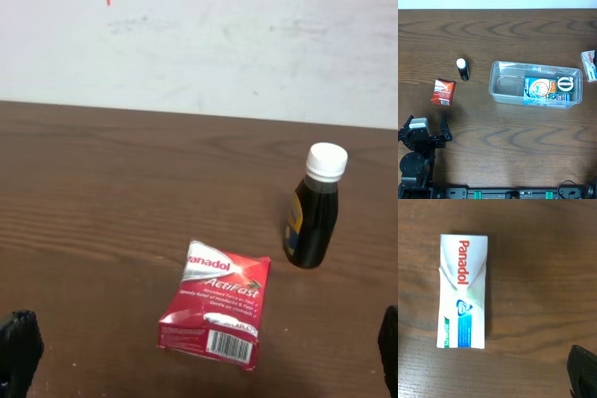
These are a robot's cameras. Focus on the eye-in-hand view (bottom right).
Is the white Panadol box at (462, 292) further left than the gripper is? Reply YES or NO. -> YES
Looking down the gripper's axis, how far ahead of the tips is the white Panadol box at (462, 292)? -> roughly 11.0 centimetres
